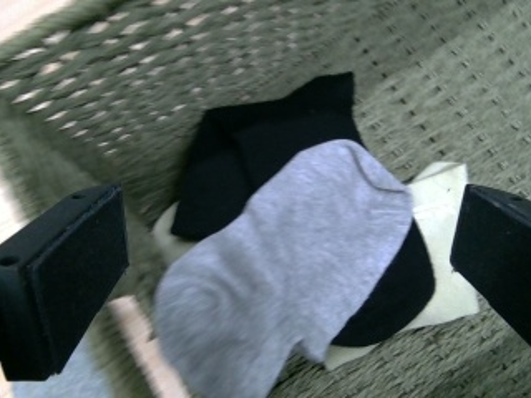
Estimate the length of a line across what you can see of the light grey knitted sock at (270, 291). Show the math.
Physical span ≈ 14.2 cm
Endpoints: (179, 372), (396, 181)
Apparent span = √((396 - 179)² + (372 - 181)²) = 289 px
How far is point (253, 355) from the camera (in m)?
0.147
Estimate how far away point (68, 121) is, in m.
0.167
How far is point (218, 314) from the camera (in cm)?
14.9
